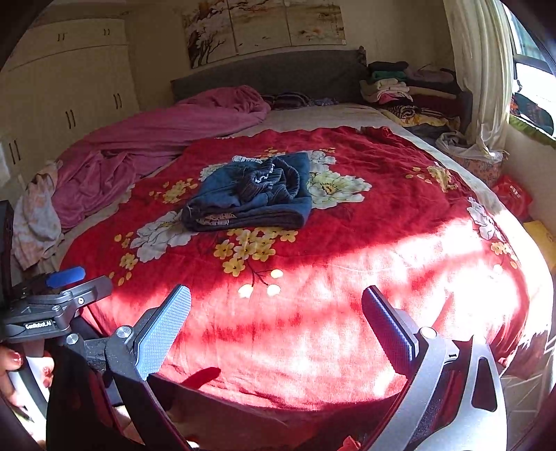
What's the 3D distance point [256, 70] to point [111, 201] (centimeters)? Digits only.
200.1
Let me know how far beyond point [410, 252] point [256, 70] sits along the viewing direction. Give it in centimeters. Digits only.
155.6
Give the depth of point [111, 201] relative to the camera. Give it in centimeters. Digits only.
54.4
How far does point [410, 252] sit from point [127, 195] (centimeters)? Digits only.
64.8
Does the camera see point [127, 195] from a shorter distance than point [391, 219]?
no
